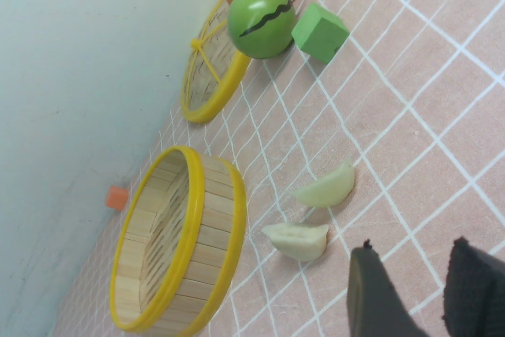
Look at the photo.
**Question:** What's the distance from my viewpoint to the pale dumpling near (299, 239)? Measure in centimetres. Format: JSON
**Answer:** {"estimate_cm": 33.0}

**Question:** In the real world, how wide is the pale dumpling near (299, 239)? Measure in centimetres. Format: JSON
**Answer:** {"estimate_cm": 3.0}

**Question:** Along whichever side is longest, how long is the pale dumpling near (299, 239)? Measure in centimetres. Format: JSON
**Answer:** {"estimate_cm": 4.6}

